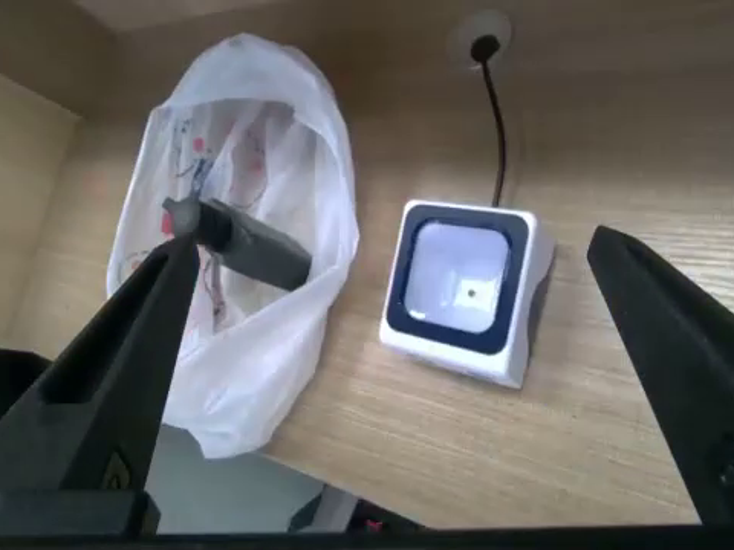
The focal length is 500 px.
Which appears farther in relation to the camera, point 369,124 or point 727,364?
point 369,124

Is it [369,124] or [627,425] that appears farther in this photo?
[369,124]

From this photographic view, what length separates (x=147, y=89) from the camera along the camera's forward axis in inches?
25.52

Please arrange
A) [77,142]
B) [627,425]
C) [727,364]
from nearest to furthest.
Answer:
1. [727,364]
2. [627,425]
3. [77,142]

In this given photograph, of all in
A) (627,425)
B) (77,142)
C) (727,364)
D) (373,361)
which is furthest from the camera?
(77,142)

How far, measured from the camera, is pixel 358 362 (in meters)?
0.418

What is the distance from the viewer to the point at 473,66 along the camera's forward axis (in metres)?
0.436

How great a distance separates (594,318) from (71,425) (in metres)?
0.341

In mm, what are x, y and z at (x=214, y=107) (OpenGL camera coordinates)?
(-144, 159, -469)

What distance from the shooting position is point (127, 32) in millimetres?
685

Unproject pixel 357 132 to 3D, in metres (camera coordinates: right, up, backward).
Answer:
(-0.010, 0.136, -0.476)

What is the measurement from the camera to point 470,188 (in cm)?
41.0

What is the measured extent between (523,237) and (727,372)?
25.4 cm

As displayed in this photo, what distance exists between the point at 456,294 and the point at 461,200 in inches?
4.09

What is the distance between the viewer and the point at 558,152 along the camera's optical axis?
1.269 ft

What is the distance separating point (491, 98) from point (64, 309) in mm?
553

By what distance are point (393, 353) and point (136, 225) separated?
261mm

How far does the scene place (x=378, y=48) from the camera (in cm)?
48.8

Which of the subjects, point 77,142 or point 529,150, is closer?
point 529,150

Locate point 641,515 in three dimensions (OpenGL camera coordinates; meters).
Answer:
(0.166, -0.146, -0.309)

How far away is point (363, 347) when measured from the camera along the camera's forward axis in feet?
1.378

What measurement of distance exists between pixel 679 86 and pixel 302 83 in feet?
0.925

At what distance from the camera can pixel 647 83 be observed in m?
0.370
